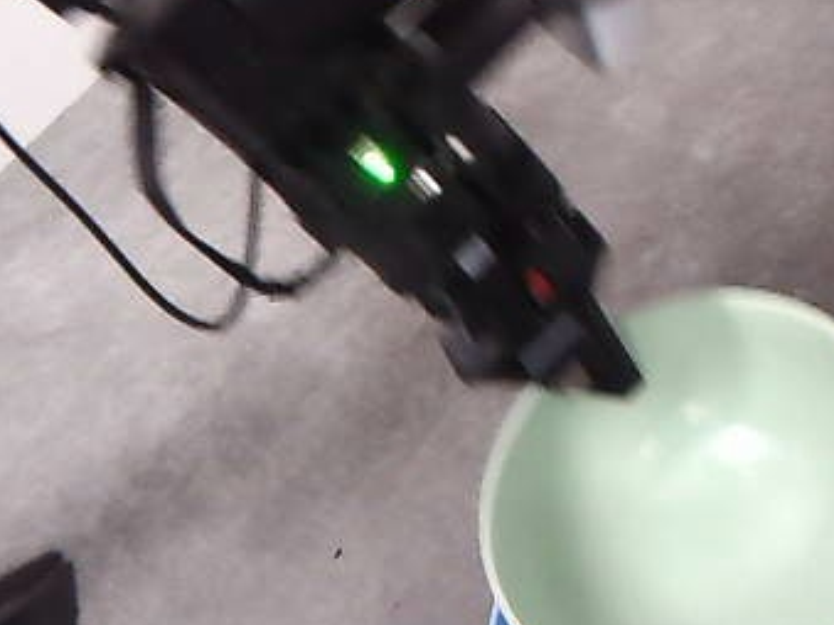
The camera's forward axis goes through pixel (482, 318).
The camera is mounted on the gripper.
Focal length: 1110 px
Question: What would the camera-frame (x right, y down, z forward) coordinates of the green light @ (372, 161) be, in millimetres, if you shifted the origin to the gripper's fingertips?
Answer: [-29, -71, 164]

